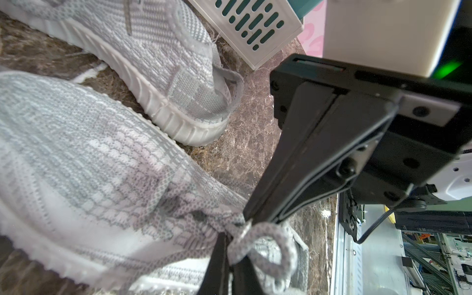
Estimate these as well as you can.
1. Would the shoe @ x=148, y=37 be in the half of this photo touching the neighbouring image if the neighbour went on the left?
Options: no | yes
yes
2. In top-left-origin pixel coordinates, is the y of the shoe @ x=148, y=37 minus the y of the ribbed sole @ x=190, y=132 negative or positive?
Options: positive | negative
negative
